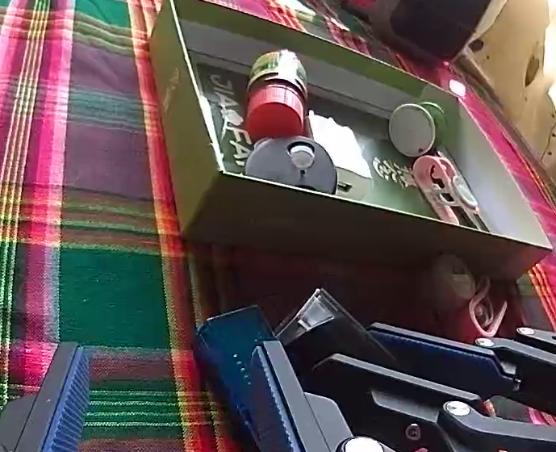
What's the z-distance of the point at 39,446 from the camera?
The distance between the lens and the point at 39,446 is 7.3 cm.
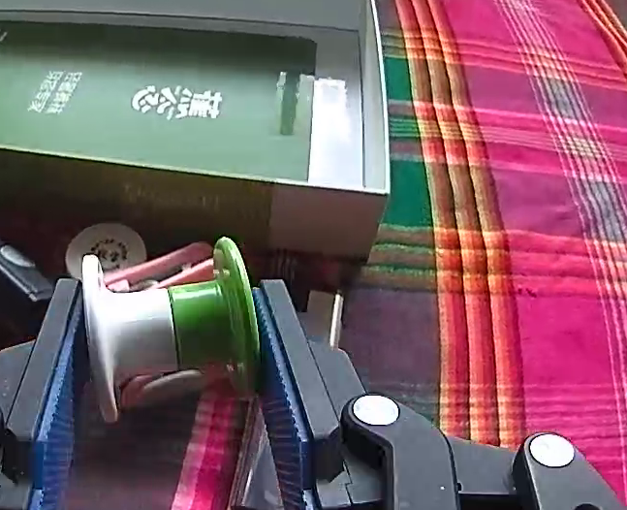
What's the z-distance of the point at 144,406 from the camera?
The distance between the lens and the point at 144,406 is 17.4 cm.
